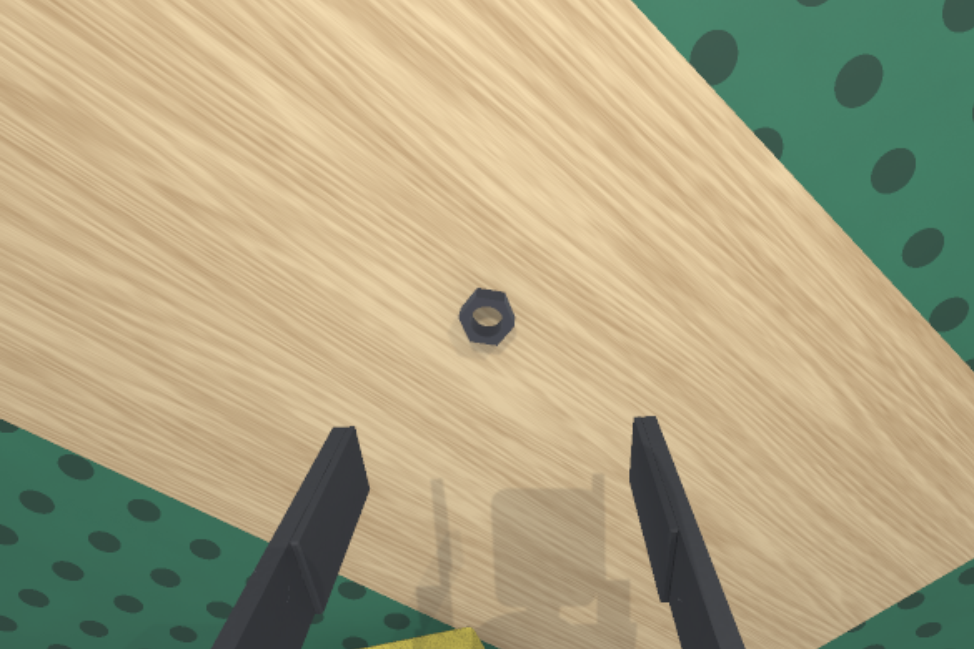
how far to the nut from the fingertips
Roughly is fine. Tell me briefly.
About 10 centimeters from the nut.
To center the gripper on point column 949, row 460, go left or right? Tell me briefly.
Should be right.
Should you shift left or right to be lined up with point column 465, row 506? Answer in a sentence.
The answer is left.
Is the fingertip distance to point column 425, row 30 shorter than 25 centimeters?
Yes
